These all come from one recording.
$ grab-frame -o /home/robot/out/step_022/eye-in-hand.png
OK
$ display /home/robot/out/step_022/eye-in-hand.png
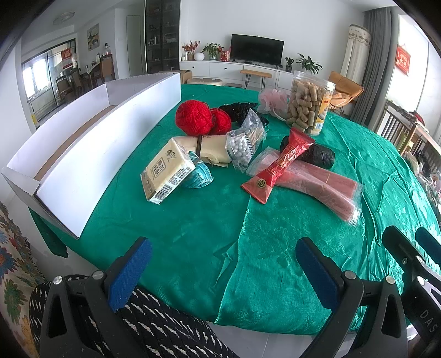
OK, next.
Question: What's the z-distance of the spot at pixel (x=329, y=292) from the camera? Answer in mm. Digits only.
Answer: 57

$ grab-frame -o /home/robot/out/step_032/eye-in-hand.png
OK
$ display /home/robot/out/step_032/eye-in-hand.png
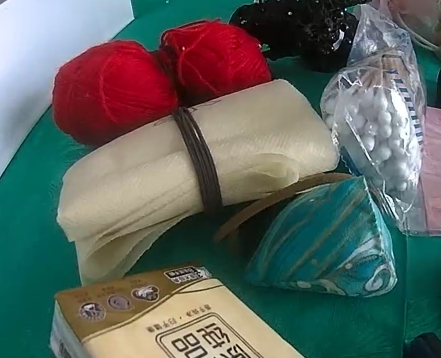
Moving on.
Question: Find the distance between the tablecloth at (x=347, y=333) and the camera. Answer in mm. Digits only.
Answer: 99

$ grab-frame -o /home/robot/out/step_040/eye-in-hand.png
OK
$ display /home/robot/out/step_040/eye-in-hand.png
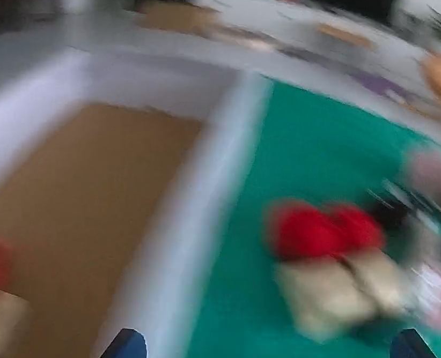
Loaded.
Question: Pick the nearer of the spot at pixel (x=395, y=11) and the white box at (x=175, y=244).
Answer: white box at (x=175, y=244)

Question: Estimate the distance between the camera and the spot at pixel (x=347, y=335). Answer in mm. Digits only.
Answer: 267

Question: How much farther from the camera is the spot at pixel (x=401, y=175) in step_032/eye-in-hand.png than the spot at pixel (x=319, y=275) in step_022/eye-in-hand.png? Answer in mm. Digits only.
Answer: 48

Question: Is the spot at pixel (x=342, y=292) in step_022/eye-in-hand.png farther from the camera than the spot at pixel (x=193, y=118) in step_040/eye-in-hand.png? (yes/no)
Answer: No

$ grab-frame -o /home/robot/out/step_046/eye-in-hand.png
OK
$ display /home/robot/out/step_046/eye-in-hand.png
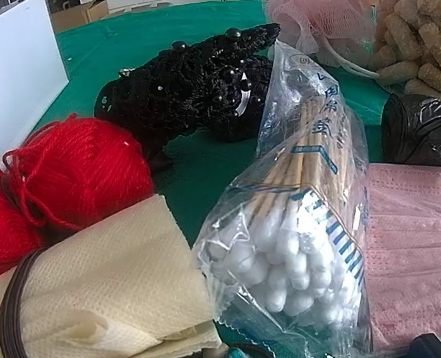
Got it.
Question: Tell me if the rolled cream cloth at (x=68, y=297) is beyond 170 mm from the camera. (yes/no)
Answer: No

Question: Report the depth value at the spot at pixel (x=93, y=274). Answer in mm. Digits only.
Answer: 82

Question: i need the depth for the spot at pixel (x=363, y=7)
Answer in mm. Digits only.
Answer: 183

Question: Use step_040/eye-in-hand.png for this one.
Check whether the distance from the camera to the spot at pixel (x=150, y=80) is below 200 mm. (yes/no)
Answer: No

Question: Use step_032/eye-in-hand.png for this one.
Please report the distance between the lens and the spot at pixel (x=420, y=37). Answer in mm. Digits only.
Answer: 230

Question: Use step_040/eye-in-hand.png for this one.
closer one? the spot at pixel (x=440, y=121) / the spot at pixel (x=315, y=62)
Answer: spot at pixel (x=440, y=121)

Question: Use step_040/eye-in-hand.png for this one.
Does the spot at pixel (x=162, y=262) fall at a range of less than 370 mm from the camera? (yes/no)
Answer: Yes

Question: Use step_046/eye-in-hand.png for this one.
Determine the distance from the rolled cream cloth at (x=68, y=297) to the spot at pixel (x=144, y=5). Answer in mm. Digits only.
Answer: 2933

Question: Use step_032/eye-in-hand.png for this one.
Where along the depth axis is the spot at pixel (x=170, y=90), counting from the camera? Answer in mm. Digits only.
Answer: 175

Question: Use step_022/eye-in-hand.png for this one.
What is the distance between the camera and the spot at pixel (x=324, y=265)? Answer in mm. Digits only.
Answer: 67

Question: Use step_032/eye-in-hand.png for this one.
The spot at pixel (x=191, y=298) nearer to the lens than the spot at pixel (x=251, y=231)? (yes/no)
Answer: Yes

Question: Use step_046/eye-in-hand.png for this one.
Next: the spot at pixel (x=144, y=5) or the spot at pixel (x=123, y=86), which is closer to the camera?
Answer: spot at pixel (x=123, y=86)

